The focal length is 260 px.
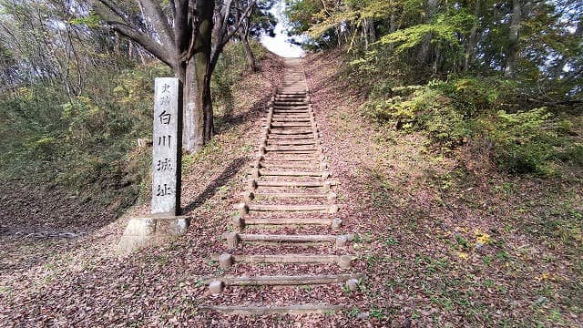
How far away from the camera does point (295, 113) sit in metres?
10.8

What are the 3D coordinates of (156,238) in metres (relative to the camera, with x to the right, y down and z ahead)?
(-2.53, 1.39, 4.89)

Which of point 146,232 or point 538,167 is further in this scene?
point 538,167

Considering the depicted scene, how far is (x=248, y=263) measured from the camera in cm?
426

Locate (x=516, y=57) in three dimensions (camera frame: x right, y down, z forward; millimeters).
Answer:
(7640, -3596, 8867)

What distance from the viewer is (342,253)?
172 inches

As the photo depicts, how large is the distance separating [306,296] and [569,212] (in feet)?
18.4

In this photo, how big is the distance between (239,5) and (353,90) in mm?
10721

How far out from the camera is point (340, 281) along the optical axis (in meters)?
3.91

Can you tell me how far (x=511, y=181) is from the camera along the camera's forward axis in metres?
6.15

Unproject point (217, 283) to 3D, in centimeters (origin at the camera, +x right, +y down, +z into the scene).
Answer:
(-107, 172, 376)

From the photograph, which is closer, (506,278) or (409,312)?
(409,312)

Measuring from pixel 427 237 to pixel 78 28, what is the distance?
22226mm

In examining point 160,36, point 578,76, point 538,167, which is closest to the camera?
point 538,167

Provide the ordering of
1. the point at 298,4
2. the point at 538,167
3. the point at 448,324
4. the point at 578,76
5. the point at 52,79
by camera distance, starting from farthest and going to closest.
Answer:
1. the point at 298,4
2. the point at 52,79
3. the point at 578,76
4. the point at 538,167
5. the point at 448,324

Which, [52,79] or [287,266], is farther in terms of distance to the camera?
[52,79]

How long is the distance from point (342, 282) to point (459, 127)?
536cm

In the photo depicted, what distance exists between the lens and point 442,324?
3256 millimetres

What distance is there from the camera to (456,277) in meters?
4.04

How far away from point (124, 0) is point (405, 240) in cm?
2030

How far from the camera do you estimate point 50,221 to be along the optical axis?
25.7 ft

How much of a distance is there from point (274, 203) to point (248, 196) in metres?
0.62

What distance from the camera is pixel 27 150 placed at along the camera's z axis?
11.4 m
